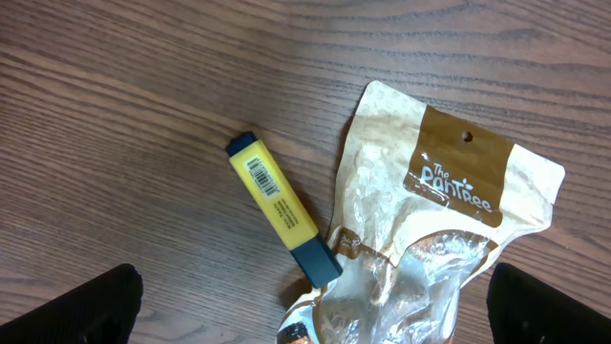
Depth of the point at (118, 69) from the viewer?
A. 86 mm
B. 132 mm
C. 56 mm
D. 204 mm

D.

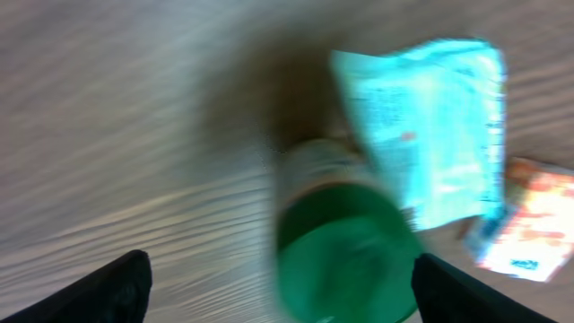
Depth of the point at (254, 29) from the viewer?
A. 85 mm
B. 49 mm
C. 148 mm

C.

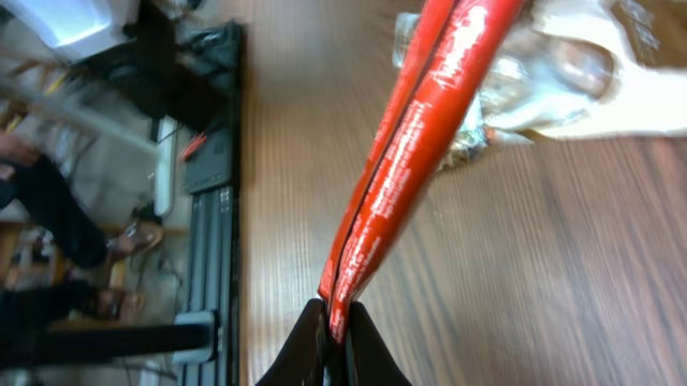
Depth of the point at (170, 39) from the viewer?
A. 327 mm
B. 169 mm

A.

